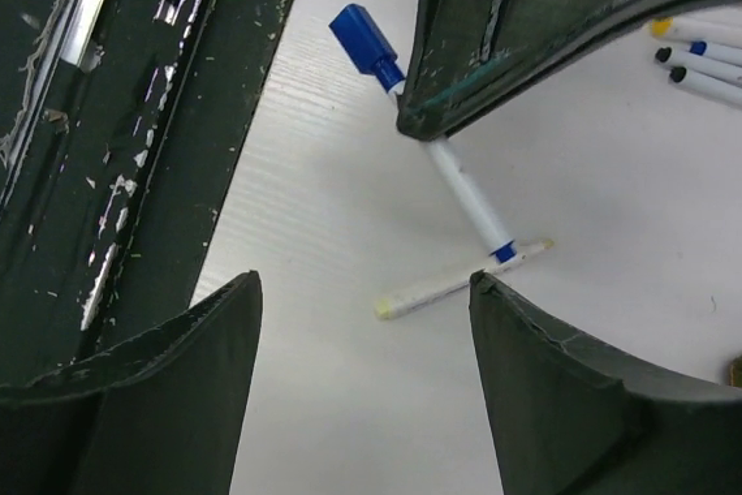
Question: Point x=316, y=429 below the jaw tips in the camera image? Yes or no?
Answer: Yes.

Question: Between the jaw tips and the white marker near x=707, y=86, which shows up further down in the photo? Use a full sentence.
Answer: In the photo, the jaw tips appear further down.

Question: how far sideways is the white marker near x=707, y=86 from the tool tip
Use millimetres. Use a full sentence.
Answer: The lateral shift required before the jaws line up with the white marker near x=707, y=86 is 213mm to the right.

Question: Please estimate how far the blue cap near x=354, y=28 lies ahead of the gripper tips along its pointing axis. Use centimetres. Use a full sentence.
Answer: The forward distance from the fingertips along the gripper's axis to the blue cap near x=354, y=28 is 8.4cm.

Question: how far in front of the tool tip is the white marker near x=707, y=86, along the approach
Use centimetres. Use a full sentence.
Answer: In the pointing direction, the distance still to close between the jaws and the white marker near x=707, y=86 is 18.2cm.

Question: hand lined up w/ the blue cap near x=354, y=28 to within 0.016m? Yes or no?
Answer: No

